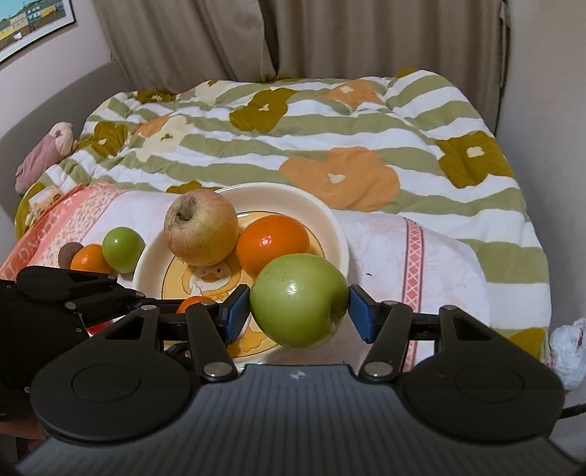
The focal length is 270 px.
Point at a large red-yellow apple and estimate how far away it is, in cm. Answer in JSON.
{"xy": [200, 220], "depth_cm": 22.0}
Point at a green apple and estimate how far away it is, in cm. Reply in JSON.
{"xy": [300, 294], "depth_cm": 11.5}
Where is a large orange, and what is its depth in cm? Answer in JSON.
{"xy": [271, 237], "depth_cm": 20.9}
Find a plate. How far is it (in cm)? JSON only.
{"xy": [161, 275], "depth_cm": 25.3}
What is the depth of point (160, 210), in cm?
34.6
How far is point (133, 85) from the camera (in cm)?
140.6
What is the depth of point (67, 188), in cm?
80.8
